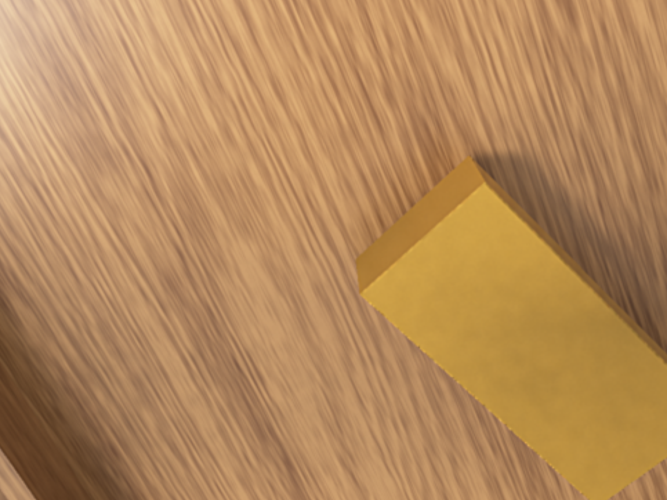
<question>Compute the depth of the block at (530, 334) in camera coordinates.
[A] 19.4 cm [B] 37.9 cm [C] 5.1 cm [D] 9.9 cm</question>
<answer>[A]</answer>
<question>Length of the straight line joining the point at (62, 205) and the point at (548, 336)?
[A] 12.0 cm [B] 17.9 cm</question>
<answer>[A]</answer>
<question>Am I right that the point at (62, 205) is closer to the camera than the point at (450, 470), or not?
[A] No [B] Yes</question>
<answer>[B]</answer>
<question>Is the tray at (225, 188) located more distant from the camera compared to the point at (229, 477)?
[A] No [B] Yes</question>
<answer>[A]</answer>
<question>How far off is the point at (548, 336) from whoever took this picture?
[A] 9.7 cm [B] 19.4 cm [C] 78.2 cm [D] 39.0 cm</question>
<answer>[B]</answer>
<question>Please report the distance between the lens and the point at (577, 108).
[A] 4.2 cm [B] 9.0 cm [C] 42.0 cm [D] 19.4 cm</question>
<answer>[D]</answer>
